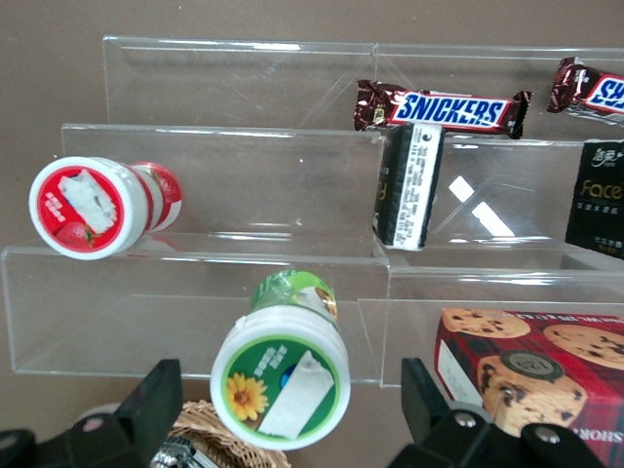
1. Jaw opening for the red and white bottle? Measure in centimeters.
about 5.1 centimetres
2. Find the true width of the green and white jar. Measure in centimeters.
about 5.2 centimetres
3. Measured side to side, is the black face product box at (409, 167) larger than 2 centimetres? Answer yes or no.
yes
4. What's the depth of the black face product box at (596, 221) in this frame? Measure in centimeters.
about 25.0 centimetres
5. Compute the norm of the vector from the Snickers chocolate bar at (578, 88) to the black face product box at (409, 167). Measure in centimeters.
about 19.7 centimetres
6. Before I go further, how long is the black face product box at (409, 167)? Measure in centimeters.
about 7.4 centimetres
